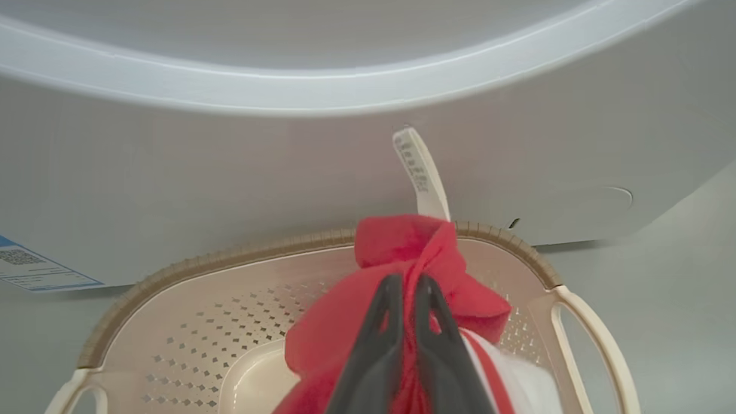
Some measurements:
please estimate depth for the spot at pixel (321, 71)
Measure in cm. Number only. 16.4
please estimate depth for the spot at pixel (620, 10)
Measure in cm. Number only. 14.1
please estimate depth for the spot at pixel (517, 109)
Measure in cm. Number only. 17.1
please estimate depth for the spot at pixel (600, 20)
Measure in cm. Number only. 14.3
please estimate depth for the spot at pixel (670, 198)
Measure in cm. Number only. 27.7
